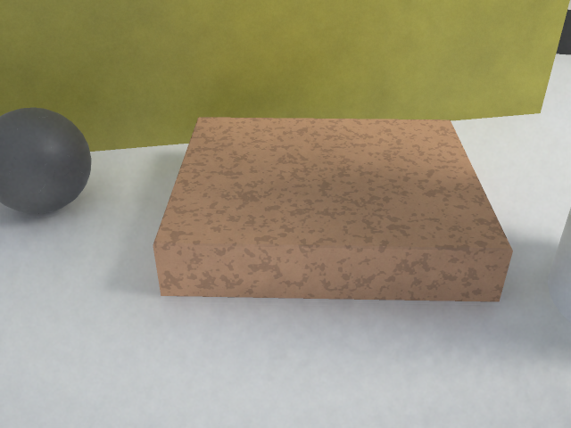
Question: i need the depth for the surface at x=529, y=189
Answer in a sentence.
Answer: It's roughly 0.346 m from the lens.

Question: the depth at the ball at x=41, y=160? Tell me briefly.
Answer: About 0.292 m.

Question: The box at x=329, y=213 is how far from the surface at x=50, y=17? Tell me briefly.
Answer: Close to 0.202 m.

Question: does the camera sit more than 0.2 m from the surface at x=179, y=259
Reply YES or NO.
Answer: YES

